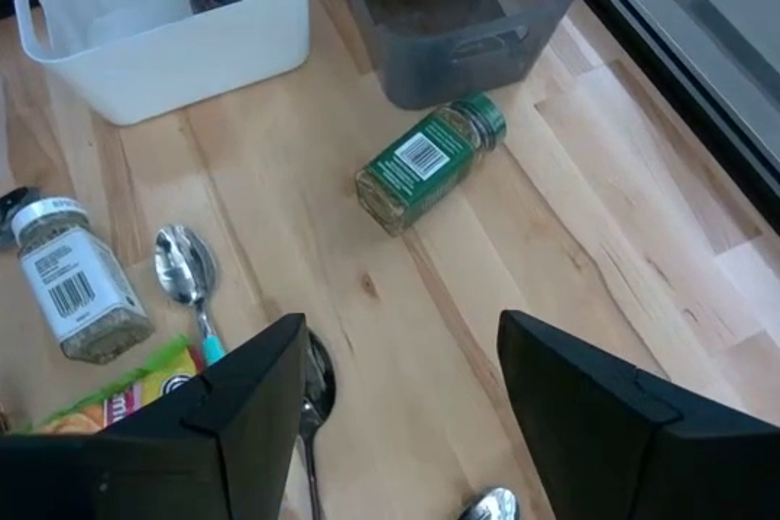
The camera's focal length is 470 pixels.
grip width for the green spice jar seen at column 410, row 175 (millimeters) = 46
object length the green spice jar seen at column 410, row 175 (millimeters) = 112
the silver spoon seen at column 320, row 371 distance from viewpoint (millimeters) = 288
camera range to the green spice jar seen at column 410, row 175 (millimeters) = 304
